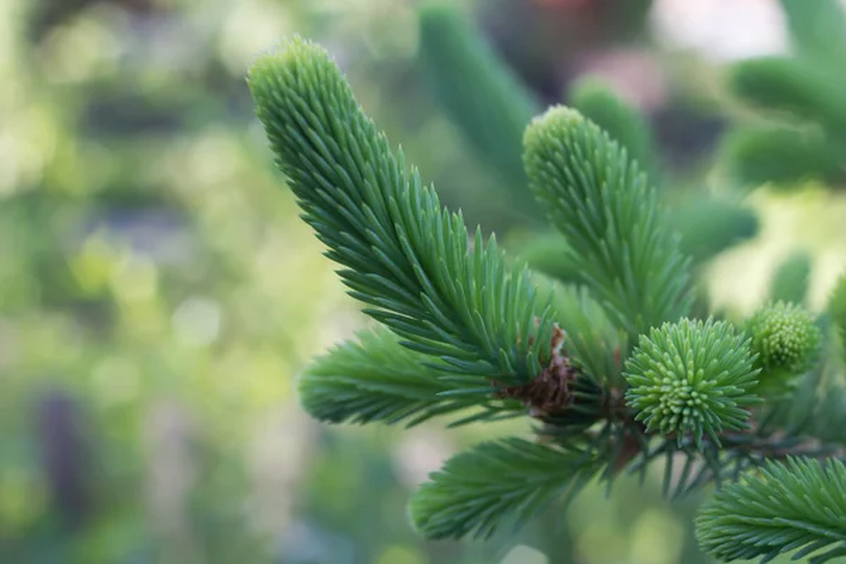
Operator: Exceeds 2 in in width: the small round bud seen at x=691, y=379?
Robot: nope
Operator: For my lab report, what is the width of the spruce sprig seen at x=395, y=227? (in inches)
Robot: 0.7 in
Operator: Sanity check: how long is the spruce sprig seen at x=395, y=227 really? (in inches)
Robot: 2.4 in
